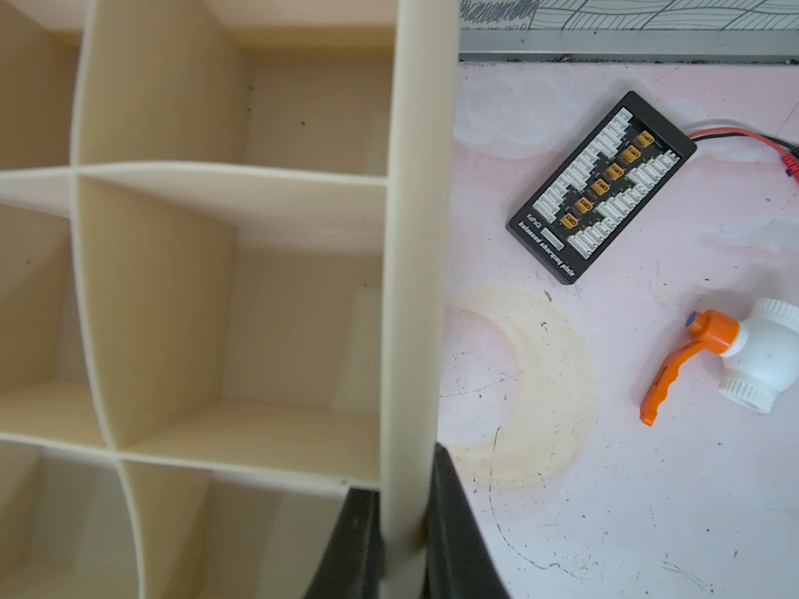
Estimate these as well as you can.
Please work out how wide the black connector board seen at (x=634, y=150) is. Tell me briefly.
Best guess: 6.7 cm.
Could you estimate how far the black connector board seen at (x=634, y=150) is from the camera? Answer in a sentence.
It's 31.2 cm away.
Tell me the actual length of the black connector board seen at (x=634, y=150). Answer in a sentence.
It measures roughly 14.4 cm.
